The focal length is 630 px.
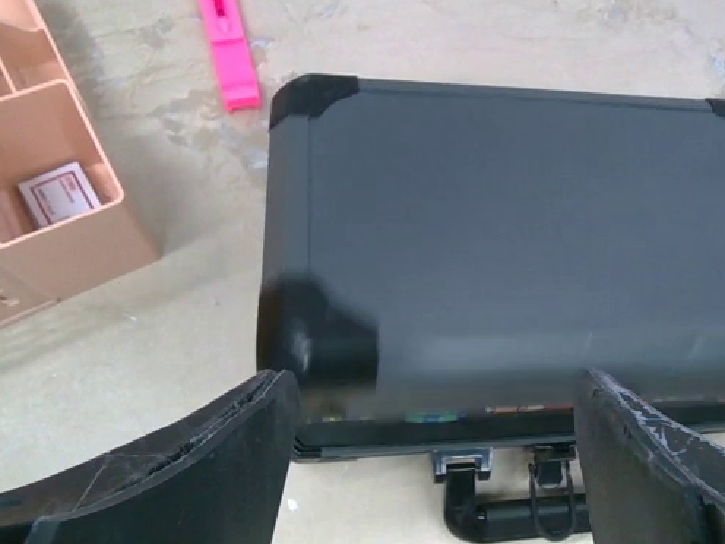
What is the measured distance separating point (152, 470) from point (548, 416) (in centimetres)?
30.6

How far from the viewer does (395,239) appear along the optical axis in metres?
0.315

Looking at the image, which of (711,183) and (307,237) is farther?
(711,183)

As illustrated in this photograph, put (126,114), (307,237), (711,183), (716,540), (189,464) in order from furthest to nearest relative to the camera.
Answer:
1. (126,114)
2. (711,183)
3. (307,237)
4. (189,464)
5. (716,540)

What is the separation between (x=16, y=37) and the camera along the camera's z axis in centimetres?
43.7

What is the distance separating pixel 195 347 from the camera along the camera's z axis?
422 millimetres

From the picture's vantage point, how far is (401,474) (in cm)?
40.0

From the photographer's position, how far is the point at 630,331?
0.301 m

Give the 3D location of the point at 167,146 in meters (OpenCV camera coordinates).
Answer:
(-0.134, -0.088, 0.469)

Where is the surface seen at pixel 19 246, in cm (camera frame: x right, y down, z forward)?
(-17.2, -1.3, 35.2)

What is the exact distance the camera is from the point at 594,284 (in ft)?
1.024

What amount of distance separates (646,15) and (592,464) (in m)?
0.548

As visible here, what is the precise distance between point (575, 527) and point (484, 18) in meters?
0.408

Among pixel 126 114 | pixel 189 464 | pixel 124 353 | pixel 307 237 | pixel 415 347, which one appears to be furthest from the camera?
pixel 126 114

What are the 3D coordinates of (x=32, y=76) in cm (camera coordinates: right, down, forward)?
(-20.9, -12.6, 44.4)

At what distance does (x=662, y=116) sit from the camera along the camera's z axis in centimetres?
38.0

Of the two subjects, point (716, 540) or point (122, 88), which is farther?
point (122, 88)

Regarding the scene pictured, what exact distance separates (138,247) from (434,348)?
21.5 cm

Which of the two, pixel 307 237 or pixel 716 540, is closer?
pixel 716 540

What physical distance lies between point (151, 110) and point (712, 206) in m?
0.386

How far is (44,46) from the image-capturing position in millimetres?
448

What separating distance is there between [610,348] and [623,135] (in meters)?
0.146

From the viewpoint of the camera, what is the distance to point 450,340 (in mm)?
290
